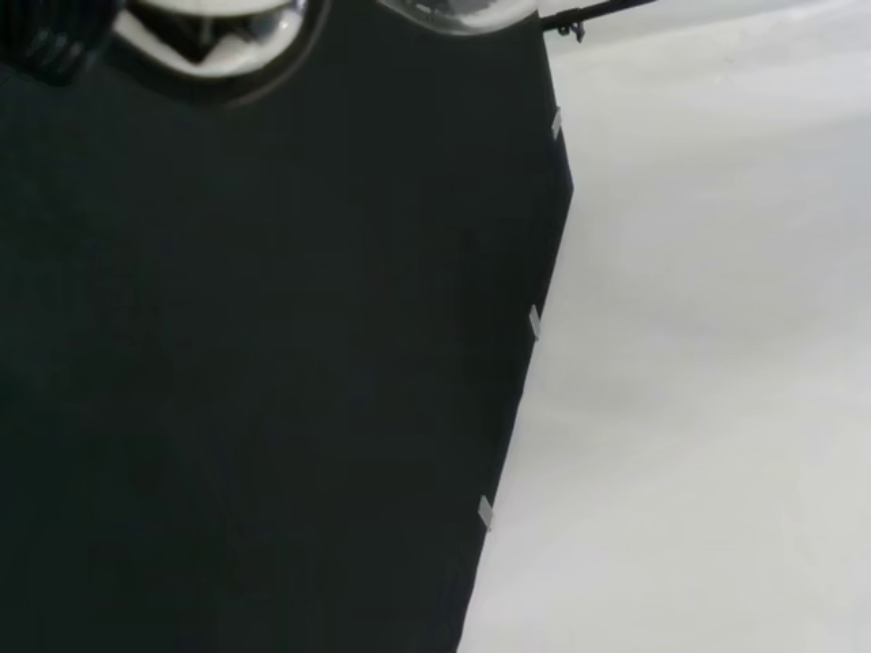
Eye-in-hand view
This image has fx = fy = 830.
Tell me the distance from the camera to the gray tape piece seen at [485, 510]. It's about 84.9 cm away.
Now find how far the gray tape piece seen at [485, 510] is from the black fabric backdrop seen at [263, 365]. Close to 42.7 cm.
